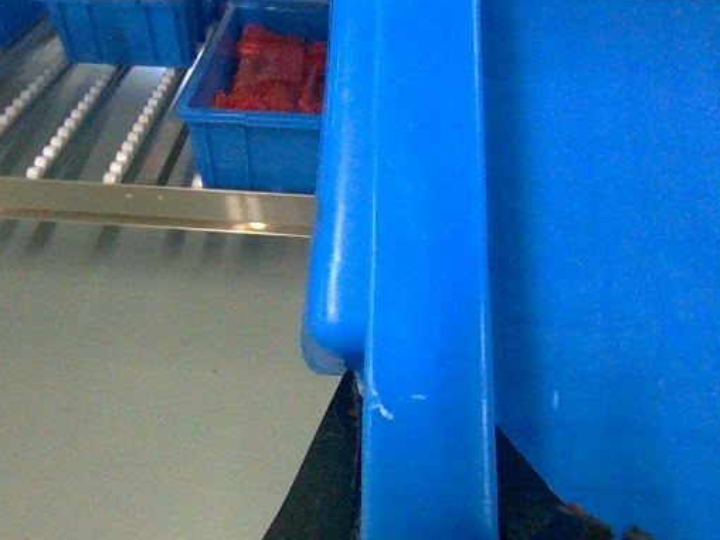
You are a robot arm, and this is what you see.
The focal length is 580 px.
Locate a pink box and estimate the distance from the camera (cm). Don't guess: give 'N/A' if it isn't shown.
N/A
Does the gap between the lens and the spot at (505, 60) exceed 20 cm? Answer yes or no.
Yes.
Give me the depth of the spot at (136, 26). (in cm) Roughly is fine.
134 cm.
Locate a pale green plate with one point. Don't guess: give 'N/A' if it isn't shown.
N/A
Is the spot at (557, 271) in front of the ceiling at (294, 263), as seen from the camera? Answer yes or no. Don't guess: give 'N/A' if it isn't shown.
N/A
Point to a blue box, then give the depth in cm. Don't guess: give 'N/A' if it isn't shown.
(260, 97), 113 cm
